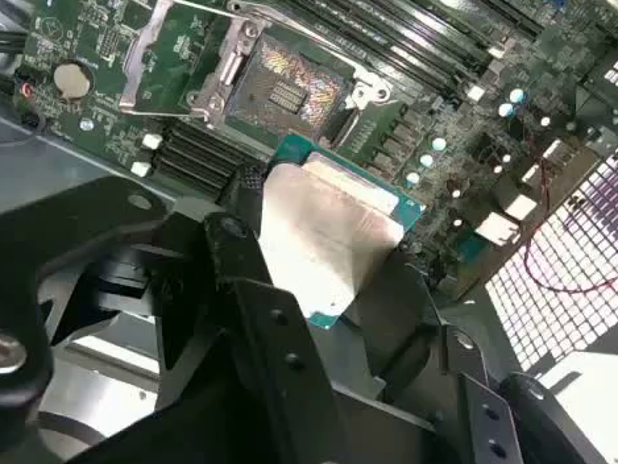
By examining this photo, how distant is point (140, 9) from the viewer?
11.09 inches

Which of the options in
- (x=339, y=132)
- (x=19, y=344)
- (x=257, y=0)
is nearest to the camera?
(x=19, y=344)

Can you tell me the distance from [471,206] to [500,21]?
0.365 ft

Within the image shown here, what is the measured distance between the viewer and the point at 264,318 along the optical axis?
0.082m

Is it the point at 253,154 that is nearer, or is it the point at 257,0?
the point at 257,0

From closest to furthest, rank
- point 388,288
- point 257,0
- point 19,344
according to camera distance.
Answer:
1. point 19,344
2. point 388,288
3. point 257,0

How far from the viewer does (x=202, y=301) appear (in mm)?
101

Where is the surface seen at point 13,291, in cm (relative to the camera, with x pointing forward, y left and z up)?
(6.7, 3.9, -0.8)

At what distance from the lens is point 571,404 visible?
25.2 cm

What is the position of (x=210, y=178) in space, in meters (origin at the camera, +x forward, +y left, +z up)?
(0.333, 0.063, 0.034)

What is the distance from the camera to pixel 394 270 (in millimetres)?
146

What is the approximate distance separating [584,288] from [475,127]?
113mm

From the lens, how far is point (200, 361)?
0.304ft

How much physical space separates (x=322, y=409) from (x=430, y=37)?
0.862 feet

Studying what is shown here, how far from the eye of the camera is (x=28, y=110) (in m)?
0.309

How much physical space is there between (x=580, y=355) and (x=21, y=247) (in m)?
0.238

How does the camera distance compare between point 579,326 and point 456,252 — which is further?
point 456,252

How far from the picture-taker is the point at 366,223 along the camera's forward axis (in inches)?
5.78

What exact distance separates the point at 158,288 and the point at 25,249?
3.3 cm

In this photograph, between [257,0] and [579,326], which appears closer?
[579,326]

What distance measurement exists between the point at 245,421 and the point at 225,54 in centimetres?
25.0

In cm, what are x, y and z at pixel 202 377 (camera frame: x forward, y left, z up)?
(9.1, 1.9, -2.6)

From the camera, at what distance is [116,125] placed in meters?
0.316
